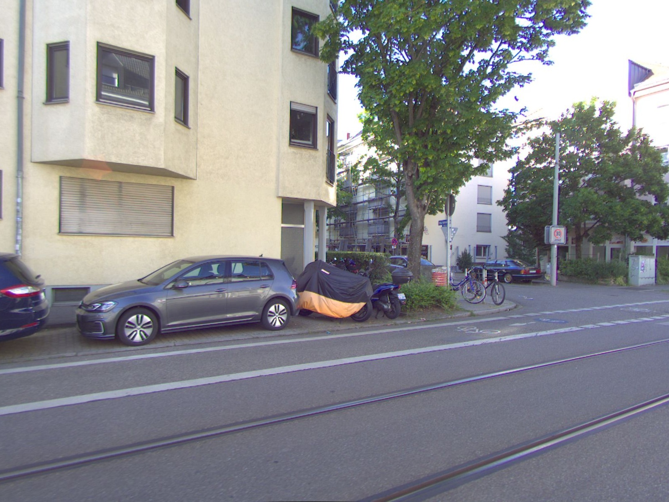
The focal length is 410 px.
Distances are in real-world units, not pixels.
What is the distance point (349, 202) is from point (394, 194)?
11.4 metres

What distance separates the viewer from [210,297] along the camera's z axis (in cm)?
743

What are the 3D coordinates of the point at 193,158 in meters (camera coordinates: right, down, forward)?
(-3.76, -2.37, 10.82)

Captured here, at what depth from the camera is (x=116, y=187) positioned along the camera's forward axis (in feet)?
32.4

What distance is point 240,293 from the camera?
306 inches

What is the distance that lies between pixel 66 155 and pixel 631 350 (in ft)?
37.1

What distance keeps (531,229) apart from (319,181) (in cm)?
2371

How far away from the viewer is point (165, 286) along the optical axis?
23.2 ft

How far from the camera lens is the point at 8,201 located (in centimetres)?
865

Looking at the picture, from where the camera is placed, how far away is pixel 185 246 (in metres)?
10.8

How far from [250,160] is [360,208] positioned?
121 ft

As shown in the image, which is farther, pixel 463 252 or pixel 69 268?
pixel 463 252

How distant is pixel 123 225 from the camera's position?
996cm

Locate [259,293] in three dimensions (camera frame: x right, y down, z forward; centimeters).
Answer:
(-150, 81, 804)

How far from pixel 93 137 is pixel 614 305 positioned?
1489 centimetres

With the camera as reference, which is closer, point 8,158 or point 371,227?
point 8,158

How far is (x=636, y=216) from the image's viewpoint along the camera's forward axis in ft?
76.0

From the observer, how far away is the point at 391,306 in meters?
9.94

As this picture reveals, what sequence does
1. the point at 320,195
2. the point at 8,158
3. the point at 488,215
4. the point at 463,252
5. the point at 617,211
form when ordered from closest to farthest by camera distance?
the point at 8,158 < the point at 320,195 < the point at 617,211 < the point at 463,252 < the point at 488,215

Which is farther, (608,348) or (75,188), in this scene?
(75,188)

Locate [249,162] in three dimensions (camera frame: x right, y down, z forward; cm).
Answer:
(-244, -244, 1175)

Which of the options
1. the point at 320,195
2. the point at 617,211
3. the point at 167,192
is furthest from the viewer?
the point at 617,211

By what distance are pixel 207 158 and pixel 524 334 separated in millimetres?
8657
